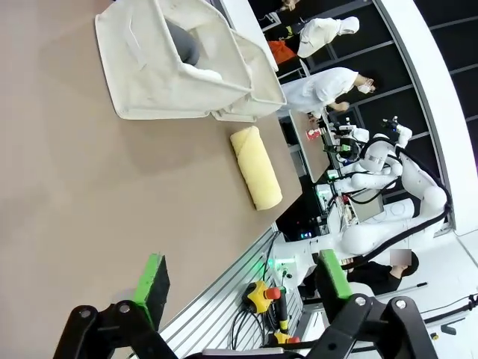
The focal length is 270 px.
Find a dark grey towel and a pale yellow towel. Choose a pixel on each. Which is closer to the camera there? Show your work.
Dark grey towel: at (183, 41), depth: about 48.5 cm
Pale yellow towel: at (255, 167), depth: about 66.8 cm
Compare the depths: 48.5 < 66.8
Closer: dark grey towel
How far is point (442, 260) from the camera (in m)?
2.864
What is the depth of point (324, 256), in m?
0.127
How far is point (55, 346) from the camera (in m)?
0.204
